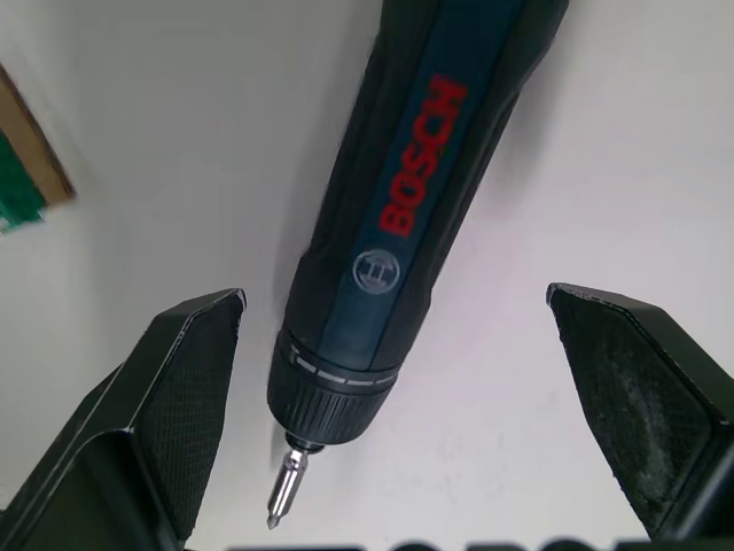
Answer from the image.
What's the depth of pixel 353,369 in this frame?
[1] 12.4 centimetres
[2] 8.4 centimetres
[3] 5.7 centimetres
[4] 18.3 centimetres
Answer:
1
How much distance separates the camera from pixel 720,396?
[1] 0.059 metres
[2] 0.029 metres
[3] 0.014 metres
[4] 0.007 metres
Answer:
1
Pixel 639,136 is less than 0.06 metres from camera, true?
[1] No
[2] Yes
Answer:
1
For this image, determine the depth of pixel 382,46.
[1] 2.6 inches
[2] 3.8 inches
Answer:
2
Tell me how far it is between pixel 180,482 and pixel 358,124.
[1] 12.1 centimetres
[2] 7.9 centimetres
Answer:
2
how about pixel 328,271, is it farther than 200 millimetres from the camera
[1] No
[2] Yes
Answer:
1
